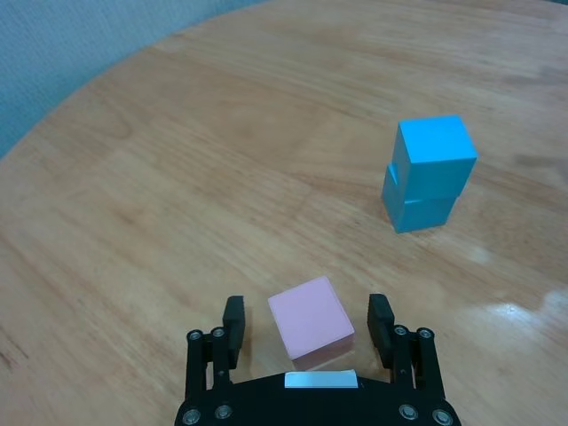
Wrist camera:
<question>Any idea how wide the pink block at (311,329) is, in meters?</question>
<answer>Around 0.030 meters across.</answer>
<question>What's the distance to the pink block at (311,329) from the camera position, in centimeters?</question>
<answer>Around 15.2 centimeters.</answer>
